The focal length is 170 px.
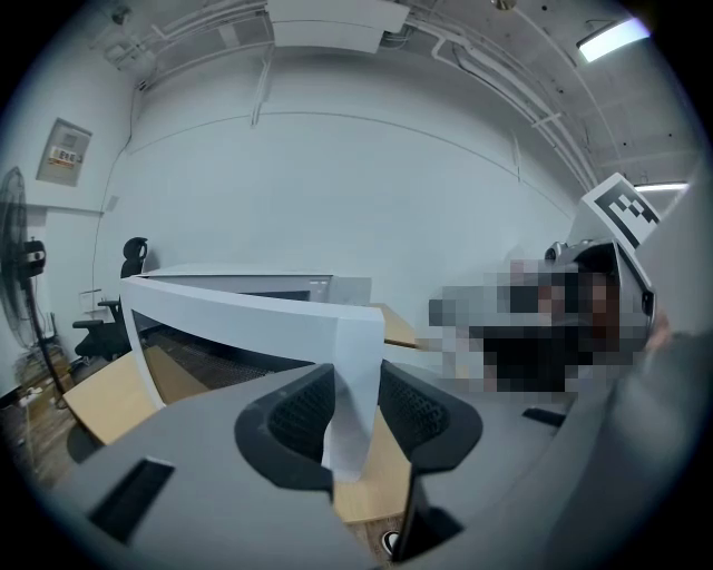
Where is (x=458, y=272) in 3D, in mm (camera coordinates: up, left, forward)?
(86, -919, 1365)

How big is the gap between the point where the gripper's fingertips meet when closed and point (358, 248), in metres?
1.126

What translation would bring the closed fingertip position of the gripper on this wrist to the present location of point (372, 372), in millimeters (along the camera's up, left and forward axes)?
(-5, -3, -9)

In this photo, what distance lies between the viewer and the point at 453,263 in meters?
1.345

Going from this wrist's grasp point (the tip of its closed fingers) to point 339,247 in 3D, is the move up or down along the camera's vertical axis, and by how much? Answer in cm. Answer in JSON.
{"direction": "up", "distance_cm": 29.5}

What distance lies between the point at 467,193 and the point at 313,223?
139.5 cm

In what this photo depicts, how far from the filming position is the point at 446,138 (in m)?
1.183

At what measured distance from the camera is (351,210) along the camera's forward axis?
1.153 m

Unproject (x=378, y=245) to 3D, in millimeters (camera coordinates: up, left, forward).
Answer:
(268, -170, 1218)

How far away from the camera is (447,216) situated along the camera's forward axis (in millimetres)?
1278

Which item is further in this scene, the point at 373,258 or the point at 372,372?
the point at 373,258

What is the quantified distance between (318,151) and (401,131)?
736mm

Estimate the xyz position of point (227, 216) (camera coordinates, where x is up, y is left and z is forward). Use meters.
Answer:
(0.477, 0.926, 1.015)

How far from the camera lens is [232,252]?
1.058 m

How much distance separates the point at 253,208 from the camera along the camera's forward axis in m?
1.041

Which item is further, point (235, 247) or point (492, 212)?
point (492, 212)

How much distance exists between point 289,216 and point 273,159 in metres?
0.468

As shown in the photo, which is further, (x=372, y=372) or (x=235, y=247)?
(x=235, y=247)

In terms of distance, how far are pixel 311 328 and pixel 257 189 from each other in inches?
52.43

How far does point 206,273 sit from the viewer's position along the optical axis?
0.732ft

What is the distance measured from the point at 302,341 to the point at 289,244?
1141 mm

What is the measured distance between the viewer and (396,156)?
3.757 feet

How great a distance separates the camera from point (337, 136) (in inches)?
41.49

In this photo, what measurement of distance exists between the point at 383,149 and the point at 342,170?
0.394m

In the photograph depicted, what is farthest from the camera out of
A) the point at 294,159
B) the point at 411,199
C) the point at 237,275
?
the point at 411,199

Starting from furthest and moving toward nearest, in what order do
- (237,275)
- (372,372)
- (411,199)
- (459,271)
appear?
(459,271), (411,199), (237,275), (372,372)

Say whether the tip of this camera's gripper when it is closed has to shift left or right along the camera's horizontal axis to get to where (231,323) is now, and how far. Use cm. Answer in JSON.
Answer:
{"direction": "left", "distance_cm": 9.6}
